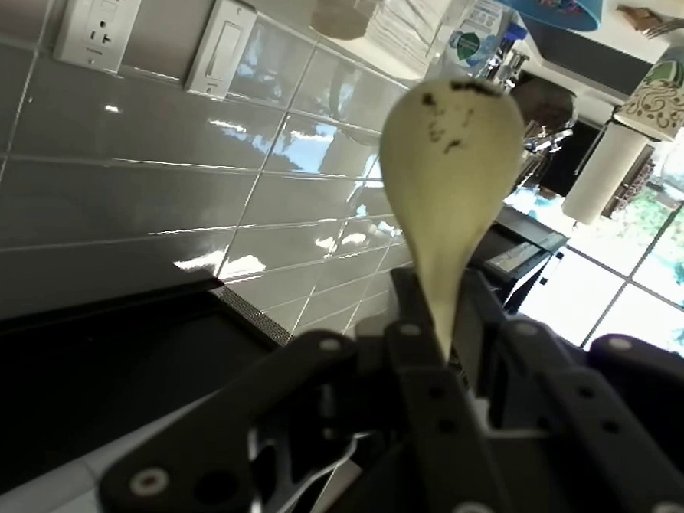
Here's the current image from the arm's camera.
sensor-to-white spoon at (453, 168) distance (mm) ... 154
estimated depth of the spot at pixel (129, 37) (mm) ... 555
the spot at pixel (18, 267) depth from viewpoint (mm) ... 616
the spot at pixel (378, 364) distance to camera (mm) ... 123
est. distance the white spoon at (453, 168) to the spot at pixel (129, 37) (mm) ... 507
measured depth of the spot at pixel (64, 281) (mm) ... 688
